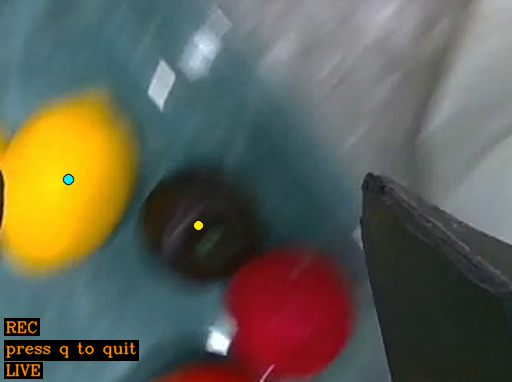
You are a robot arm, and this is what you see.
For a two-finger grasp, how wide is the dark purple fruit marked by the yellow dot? 0.058 m
